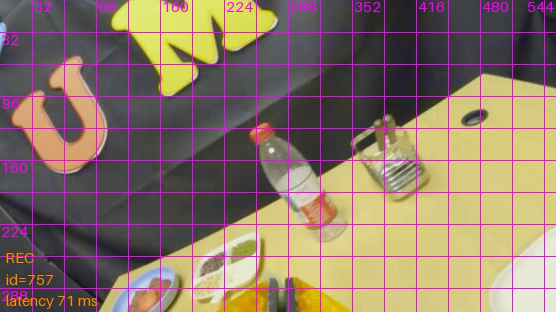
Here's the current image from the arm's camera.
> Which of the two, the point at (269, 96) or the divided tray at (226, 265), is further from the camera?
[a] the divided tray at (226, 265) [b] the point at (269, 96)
[b]
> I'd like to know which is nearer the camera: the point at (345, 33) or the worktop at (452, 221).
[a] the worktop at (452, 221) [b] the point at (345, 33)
[a]
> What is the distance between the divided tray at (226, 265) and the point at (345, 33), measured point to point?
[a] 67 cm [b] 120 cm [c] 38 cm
[a]
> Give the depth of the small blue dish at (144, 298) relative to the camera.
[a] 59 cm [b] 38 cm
[a]
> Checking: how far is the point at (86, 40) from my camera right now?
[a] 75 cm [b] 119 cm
[a]
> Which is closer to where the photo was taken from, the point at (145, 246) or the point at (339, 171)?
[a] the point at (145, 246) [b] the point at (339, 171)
[b]
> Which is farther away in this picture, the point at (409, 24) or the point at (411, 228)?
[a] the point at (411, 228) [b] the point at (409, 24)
[b]
